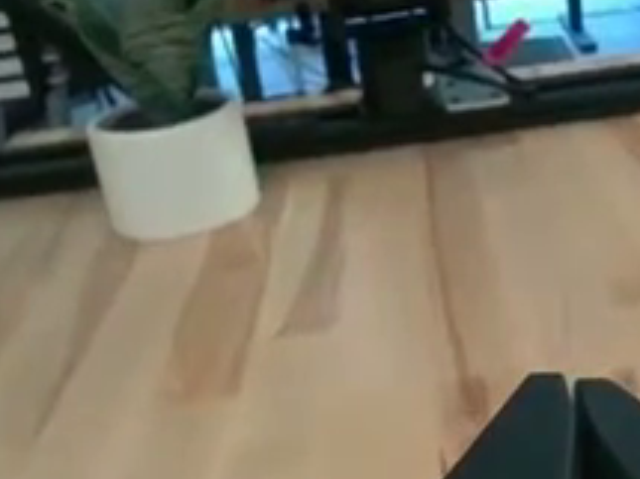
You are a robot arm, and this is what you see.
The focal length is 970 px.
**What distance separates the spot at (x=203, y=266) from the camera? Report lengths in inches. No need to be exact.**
It's 24 in away.

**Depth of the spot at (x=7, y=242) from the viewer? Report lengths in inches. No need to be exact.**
The spot at (x=7, y=242) sits about 28 in away.

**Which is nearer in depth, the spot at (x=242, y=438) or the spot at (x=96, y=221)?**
The spot at (x=242, y=438) is in front.

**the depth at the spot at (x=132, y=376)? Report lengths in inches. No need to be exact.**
Estimated at 19 in.

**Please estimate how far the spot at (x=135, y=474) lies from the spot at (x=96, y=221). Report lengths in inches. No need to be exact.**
Around 13 in.

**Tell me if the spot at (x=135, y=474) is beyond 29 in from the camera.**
No

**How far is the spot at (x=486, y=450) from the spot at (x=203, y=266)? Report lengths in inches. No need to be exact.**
I'd say 21 in.

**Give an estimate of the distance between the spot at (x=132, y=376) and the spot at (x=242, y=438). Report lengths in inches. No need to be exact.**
It's about 4 in.

